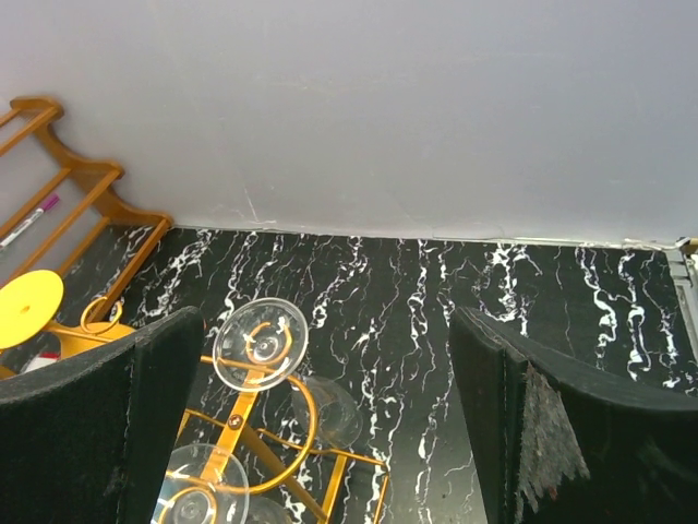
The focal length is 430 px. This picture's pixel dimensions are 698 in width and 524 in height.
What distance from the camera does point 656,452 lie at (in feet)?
0.182

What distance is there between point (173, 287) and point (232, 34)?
45.3 cm

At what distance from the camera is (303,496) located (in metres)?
0.397

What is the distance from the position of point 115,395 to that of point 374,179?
0.670 meters

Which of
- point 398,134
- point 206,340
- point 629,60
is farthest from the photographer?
point 206,340

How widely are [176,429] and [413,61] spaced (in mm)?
562

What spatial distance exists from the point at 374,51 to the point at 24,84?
621mm

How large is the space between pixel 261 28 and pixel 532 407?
622mm

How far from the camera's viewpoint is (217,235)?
87.7 cm

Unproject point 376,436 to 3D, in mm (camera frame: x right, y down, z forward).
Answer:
(36, 228, 575)

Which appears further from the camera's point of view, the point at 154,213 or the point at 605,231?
the point at 154,213

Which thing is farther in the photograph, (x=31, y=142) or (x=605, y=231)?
(x=31, y=142)

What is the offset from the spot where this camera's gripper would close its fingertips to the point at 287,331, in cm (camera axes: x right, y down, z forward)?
(-3.5, 2.8, 14.6)

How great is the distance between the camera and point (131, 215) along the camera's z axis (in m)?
0.925

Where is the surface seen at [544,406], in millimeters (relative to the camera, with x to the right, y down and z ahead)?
(38, 27, 83)

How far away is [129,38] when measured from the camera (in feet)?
2.070

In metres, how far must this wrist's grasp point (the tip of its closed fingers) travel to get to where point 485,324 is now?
0.054

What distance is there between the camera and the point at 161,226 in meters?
0.898

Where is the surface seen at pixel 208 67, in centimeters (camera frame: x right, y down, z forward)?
(-21.1, -29.8, 63.8)

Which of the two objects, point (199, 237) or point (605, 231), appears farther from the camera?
point (199, 237)

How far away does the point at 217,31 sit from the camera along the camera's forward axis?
59.3 cm

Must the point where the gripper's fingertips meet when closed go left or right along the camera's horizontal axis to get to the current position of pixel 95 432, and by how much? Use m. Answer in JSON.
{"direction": "left", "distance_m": 0.041}

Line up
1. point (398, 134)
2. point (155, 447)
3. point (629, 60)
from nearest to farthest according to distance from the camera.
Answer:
point (155, 447) < point (629, 60) < point (398, 134)

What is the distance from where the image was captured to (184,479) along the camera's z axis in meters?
0.245

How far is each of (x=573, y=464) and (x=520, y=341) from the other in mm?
38

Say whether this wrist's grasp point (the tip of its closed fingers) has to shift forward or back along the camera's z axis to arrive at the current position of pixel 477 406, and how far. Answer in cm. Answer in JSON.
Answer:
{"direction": "back", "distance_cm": 2.8}

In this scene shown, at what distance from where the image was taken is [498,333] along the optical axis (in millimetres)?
114
